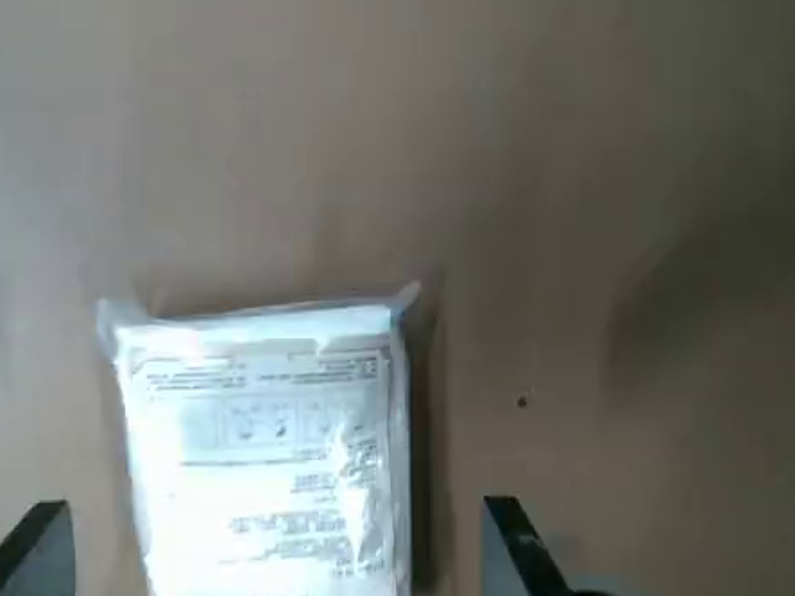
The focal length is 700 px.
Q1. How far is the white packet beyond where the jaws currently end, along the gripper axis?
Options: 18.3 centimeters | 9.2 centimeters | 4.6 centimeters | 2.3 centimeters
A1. 2.3 centimeters

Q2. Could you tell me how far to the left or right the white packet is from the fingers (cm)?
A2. Left: 0.5 centimeters

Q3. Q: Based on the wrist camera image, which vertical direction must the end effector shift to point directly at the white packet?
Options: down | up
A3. up

